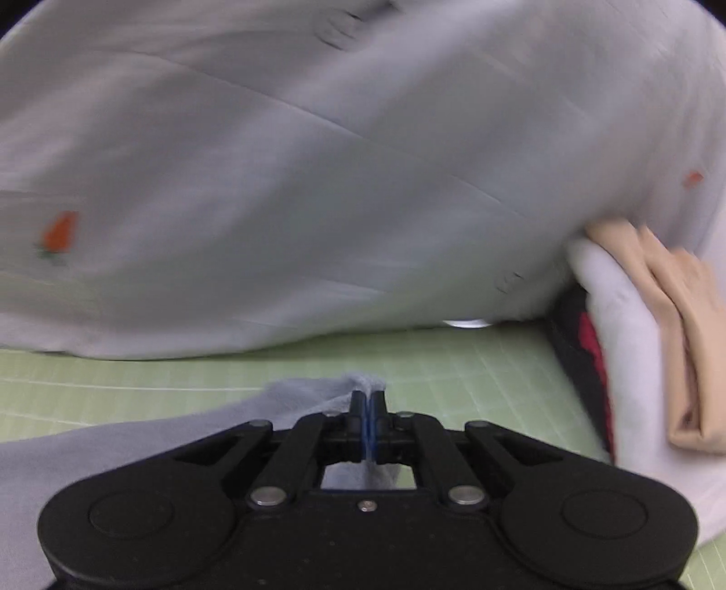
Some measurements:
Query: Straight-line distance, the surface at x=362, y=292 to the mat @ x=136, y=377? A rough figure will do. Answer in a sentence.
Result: Taking depth into account, the surface at x=362, y=292 and the mat @ x=136, y=377 are 0.23 m apart.
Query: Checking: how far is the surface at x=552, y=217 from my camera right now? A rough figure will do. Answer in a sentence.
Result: Judging by eye, the surface at x=552, y=217 is 0.25 m from the camera.
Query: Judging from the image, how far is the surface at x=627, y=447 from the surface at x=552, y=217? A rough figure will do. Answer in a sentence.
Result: Taking depth into account, the surface at x=627, y=447 and the surface at x=552, y=217 are 0.21 m apart.
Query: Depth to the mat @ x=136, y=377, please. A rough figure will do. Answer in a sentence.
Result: The estimated depth of the mat @ x=136, y=377 from the camera is 0.26 m.
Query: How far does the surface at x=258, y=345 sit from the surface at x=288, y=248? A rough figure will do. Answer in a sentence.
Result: The surface at x=258, y=345 lies at a distance from the surface at x=288, y=248 of about 0.10 m.
